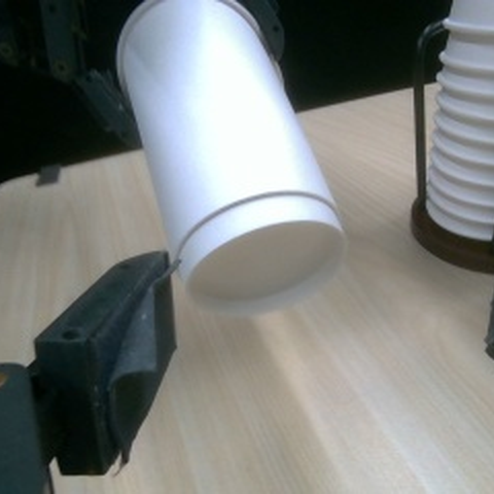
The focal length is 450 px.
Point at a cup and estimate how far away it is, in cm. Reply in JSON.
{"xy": [233, 155], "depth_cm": 13.8}
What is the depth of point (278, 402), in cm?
20.6
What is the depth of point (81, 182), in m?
0.440
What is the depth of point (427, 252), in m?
0.293
